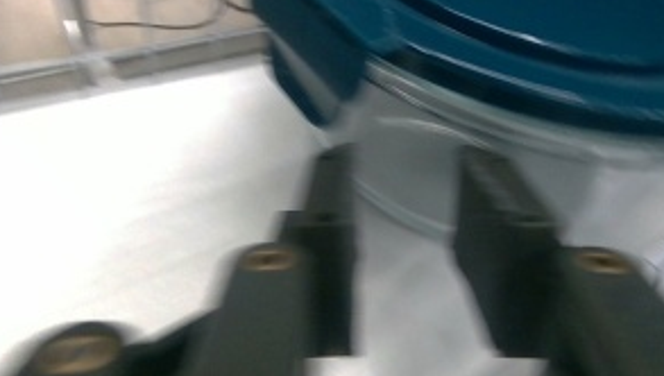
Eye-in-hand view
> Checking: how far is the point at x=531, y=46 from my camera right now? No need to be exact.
Roughly 11 centimeters
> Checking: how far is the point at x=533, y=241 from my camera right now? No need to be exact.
Roughly 8 centimeters
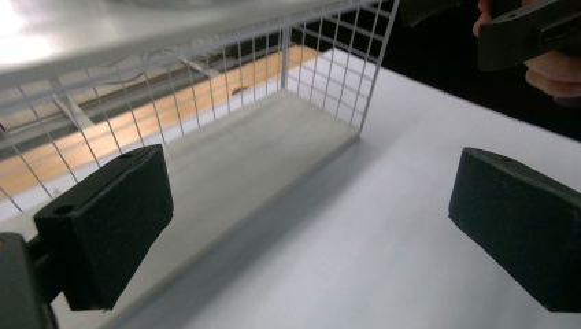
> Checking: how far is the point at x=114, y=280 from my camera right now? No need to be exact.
Roughly 7 centimeters
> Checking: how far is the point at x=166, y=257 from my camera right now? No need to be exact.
Roughly 26 centimeters
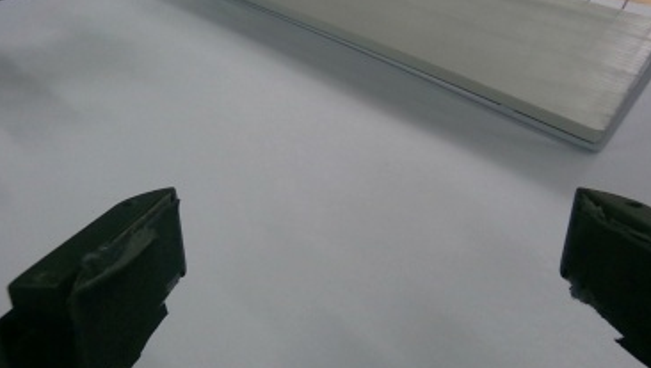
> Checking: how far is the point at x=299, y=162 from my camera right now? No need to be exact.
Roughly 24 centimeters
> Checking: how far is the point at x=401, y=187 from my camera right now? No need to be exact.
Roughly 23 centimeters
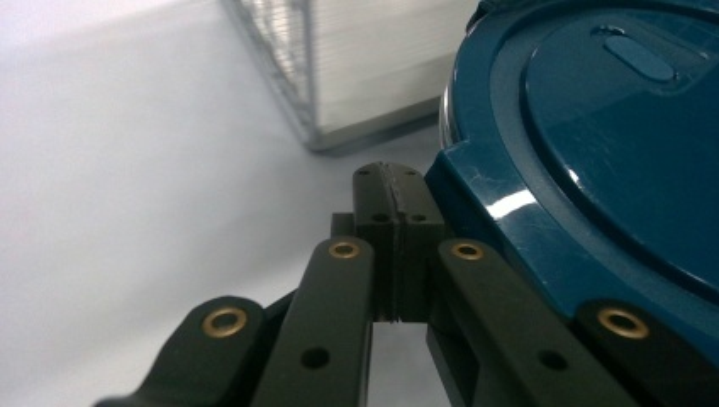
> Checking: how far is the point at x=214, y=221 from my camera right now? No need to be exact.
Roughly 15 centimeters
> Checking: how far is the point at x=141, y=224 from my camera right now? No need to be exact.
Roughly 15 centimeters
